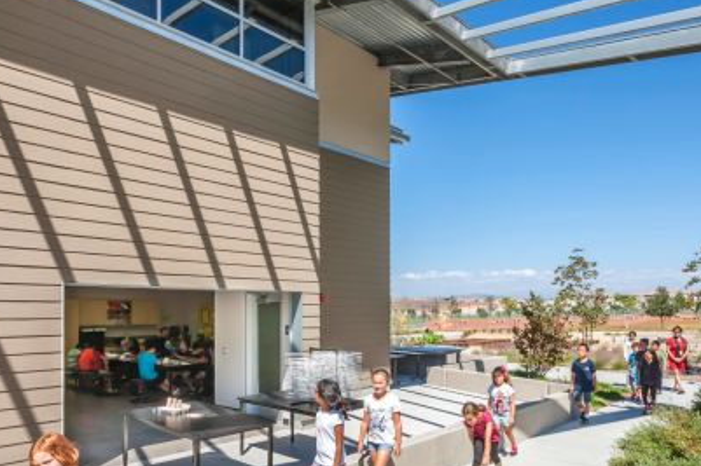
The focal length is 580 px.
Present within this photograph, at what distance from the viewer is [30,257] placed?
23.0 ft

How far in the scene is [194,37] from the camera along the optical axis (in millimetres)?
9125

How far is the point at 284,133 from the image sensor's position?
33.6 ft

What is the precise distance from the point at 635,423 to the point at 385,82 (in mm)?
9513

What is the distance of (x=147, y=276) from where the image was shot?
809cm

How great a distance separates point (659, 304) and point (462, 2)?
43277 millimetres

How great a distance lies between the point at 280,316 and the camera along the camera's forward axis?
1042 cm

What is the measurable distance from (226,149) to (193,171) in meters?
0.74

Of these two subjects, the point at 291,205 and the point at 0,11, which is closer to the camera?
the point at 0,11

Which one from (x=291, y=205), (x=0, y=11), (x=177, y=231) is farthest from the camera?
(x=291, y=205)

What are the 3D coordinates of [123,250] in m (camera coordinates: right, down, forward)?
(-3.01, 0.26, 7.86)

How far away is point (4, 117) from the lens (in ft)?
22.9

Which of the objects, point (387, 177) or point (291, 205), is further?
point (387, 177)

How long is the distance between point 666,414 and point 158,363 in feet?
35.3

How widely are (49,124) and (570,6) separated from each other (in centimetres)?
718

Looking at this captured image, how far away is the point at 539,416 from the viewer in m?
10.0

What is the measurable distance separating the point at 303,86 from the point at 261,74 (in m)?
0.98

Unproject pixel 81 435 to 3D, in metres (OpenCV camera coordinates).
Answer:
(-4.37, 3.31, 9.37)

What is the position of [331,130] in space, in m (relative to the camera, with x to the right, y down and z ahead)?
(-0.41, -2.26, 13.24)

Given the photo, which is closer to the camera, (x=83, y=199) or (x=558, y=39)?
(x=83, y=199)

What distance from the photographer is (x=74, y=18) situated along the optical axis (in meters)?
7.75

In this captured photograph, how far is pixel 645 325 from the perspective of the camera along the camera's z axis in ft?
190

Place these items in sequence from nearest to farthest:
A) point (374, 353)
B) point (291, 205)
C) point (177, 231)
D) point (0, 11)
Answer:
point (0, 11), point (177, 231), point (291, 205), point (374, 353)
